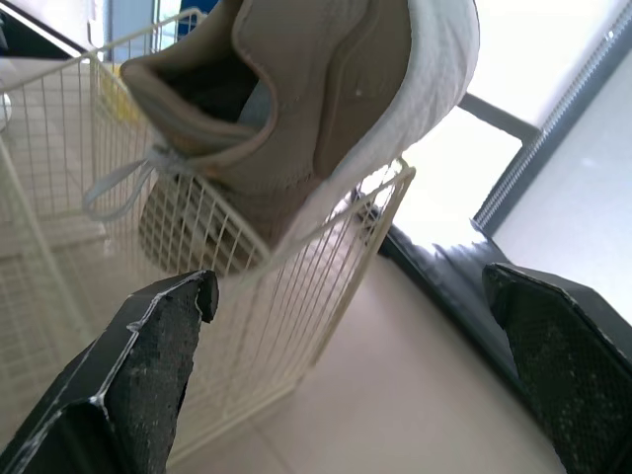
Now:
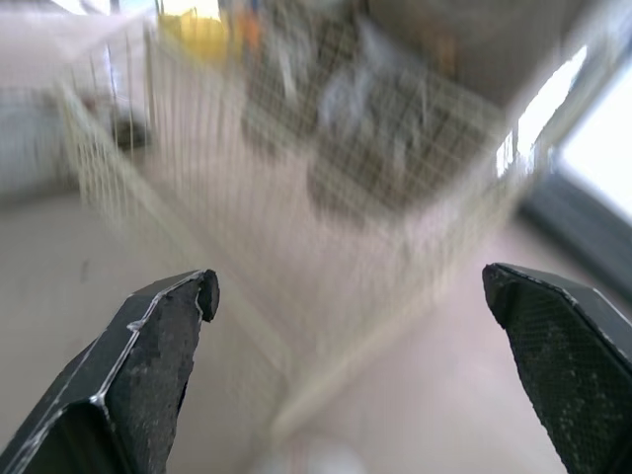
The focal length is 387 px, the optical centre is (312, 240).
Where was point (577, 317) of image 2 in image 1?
on the gripper
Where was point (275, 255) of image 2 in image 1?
hidden
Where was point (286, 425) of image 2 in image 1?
out of view
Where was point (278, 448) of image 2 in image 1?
out of view
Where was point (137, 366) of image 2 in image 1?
on the gripper
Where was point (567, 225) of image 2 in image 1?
[465, 320]
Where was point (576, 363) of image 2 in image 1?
on the gripper
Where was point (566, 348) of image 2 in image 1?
on the gripper
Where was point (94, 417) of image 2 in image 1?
on the gripper
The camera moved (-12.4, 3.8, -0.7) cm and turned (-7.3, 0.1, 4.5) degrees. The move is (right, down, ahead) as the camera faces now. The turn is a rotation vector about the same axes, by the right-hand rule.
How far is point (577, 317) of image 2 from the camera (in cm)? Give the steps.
Match in image 1: it moves with the camera, so can't triangulate
Depth ≈ 6.8 cm
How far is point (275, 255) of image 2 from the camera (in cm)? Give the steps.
Match in image 1: hidden, so can't triangulate
Depth ≈ 35.2 cm
